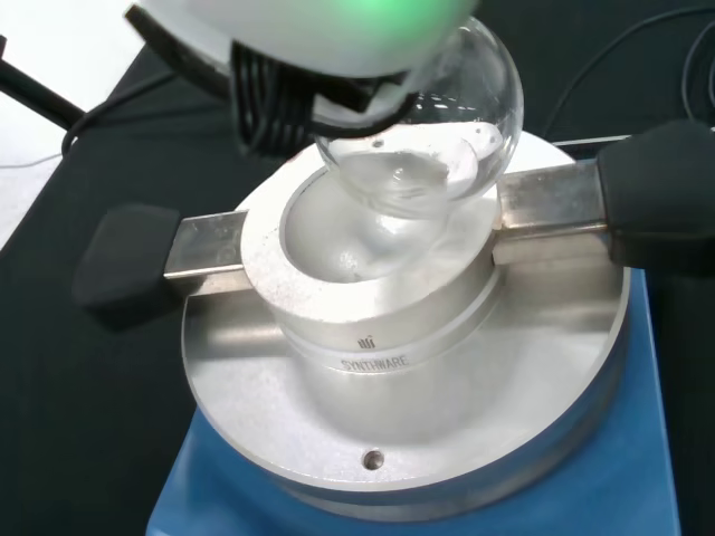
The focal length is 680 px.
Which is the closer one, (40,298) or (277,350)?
(277,350)

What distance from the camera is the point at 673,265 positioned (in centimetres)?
17.3

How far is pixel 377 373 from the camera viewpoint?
196mm

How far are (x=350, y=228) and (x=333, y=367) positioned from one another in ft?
0.14

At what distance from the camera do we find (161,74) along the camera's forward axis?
50.4 cm

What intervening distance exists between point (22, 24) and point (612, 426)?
163.3 cm

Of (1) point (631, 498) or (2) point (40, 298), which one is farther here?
(2) point (40, 298)

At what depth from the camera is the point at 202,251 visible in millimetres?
216

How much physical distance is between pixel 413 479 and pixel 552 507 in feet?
0.15

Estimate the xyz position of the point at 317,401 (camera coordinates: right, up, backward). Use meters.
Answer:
(-0.012, -0.038, -0.197)

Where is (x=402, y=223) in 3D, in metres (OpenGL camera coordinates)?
(0.012, 0.013, -0.197)

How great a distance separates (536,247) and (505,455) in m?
0.06

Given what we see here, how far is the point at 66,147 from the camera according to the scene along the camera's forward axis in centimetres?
49.9

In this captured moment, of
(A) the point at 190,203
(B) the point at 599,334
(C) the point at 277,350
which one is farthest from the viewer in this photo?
(A) the point at 190,203

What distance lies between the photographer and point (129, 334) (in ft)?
1.15

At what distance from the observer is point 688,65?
36.9cm

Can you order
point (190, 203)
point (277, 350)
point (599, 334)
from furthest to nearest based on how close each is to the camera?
point (190, 203) > point (277, 350) > point (599, 334)

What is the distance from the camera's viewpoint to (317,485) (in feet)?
0.60

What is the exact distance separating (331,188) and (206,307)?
60 millimetres

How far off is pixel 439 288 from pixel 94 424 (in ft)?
0.70

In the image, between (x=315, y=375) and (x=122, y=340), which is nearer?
(x=315, y=375)

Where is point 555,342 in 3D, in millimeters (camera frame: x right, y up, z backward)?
(53, -20, -188)

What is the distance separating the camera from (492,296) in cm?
19.6
